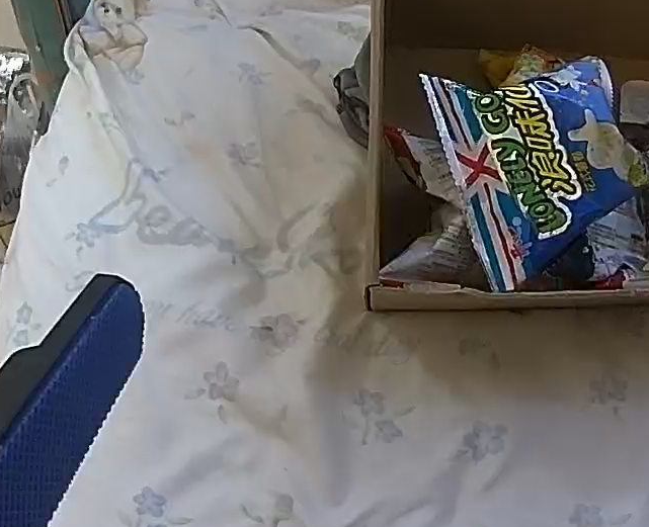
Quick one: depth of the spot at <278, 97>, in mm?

approx. 469 millimeters

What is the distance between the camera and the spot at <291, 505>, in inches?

approx. 11.5 inches

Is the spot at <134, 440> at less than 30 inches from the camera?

yes

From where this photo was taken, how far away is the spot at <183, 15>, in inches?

approx. 21.2 inches

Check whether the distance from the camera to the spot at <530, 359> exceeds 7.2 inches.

yes

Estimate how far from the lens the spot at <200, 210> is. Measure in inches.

approx. 15.8 inches

